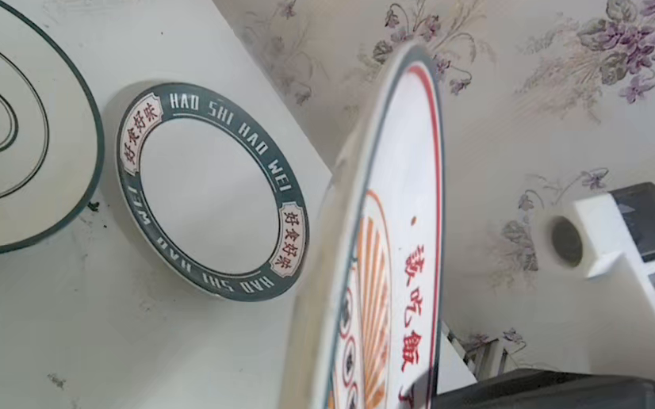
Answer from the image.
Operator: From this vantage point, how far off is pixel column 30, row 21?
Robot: About 37.3 cm
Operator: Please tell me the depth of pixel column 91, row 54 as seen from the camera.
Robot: About 40.2 cm
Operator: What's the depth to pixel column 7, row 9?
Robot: About 34.0 cm
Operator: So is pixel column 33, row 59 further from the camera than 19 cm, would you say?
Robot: Yes
